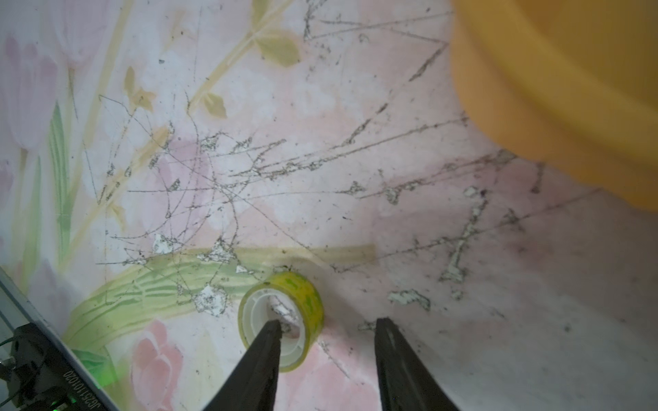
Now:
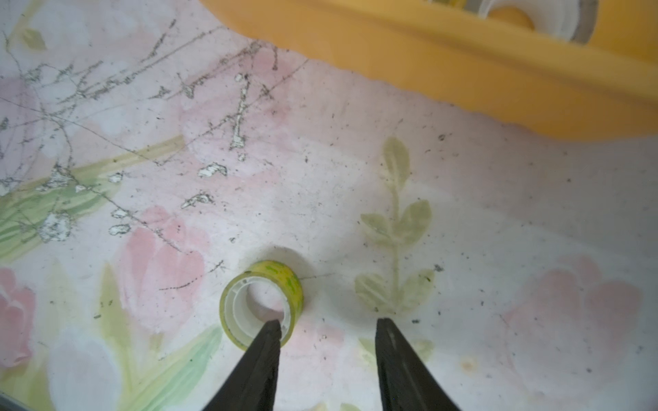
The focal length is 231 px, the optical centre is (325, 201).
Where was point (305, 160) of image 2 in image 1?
[566, 329]
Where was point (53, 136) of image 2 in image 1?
[221, 208]
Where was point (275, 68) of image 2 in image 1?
[535, 190]
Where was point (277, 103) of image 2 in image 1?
[529, 239]
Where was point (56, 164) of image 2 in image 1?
[219, 238]
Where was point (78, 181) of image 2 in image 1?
[240, 262]
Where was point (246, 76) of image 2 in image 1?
[483, 192]
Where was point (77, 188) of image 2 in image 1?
[238, 268]
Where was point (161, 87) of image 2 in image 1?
[355, 183]
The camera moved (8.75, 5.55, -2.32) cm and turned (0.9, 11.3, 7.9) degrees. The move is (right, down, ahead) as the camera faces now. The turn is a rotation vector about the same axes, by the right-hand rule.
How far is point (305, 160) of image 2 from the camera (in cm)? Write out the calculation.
In image 1: (566, 329)
Lens distortion: small, but non-square pixels can throw off triangulation
Depth by eye ≈ 12.5 cm
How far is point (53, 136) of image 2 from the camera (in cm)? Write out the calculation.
In image 1: (221, 208)
Lens distortion: small
Corrected for the turn = (221, 208) rotated by (-0.9, -11.3, -7.9) degrees = (163, 232)
Disparity in x = 163 - 53 = 110 px
Pixels from centre = 163 - 325 = -162 px
Depth = (focal length · move right - pixels from centre · move ahead) / disparity = (231 · 8.75 - (-162) · (-2.32)) / 110 = (2021.25 - 375.84) / 110 = 1645.41 / 110 = 15.0 cm
